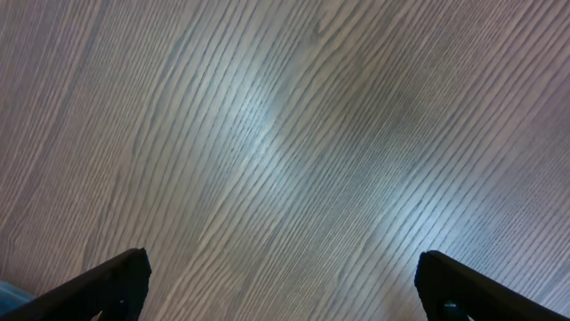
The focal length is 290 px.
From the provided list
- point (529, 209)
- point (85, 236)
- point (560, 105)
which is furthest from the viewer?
point (85, 236)

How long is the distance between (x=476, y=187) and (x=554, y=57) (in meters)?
0.146

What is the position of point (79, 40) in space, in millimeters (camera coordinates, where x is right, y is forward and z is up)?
(-219, 308, 128)

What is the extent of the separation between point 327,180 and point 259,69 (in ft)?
0.462

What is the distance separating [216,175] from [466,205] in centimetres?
28.1

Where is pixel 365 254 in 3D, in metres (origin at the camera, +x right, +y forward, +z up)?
(0.098, 0.338, -0.112)

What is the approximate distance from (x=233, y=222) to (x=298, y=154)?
11.2cm

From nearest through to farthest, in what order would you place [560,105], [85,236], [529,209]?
[560,105] < [529,209] < [85,236]

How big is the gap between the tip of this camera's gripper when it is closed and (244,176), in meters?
0.238

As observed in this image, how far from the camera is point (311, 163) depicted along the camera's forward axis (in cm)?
32.0

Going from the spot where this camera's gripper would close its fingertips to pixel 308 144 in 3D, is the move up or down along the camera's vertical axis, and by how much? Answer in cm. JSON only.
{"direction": "up", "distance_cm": 5.2}

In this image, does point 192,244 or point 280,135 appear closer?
point 280,135

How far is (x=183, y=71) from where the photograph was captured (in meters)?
0.308

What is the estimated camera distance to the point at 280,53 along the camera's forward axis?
0.298 metres

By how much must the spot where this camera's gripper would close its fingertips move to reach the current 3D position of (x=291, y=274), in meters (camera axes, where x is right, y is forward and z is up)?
(0.011, 0.255, -0.104)

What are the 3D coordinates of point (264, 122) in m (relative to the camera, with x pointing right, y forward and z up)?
(-0.019, 0.314, 0.040)

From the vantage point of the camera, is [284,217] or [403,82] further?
[284,217]

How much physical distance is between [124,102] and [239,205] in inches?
6.77

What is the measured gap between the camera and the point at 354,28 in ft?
0.946

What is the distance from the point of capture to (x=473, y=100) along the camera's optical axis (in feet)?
0.968

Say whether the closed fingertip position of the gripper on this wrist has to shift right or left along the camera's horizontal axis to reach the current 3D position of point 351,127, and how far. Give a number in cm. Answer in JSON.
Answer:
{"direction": "right", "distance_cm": 7.4}

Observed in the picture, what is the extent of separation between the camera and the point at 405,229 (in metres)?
0.329

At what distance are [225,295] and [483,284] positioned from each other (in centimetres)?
34.9

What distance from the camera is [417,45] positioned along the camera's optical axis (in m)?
0.288

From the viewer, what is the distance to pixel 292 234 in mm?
339

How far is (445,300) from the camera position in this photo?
3.14 inches
